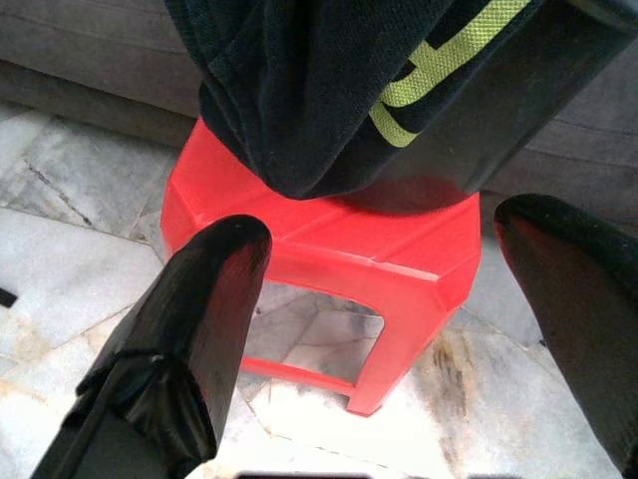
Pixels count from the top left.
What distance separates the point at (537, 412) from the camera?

70.8 centimeters

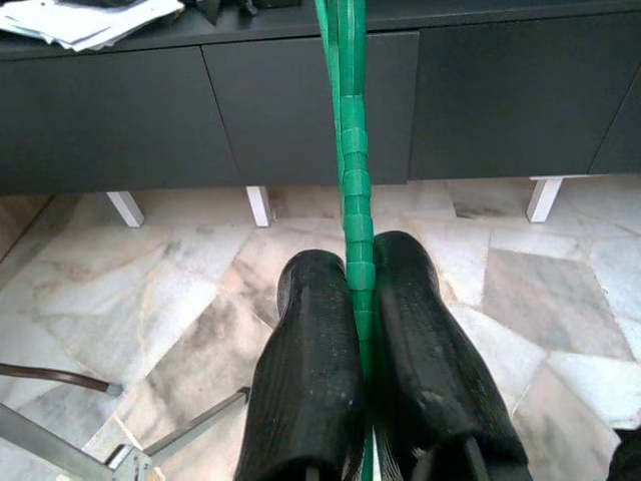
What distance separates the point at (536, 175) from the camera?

85.9 centimeters

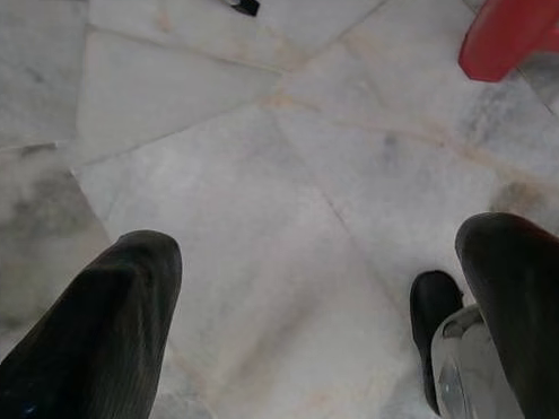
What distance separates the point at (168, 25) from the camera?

72.9 centimeters

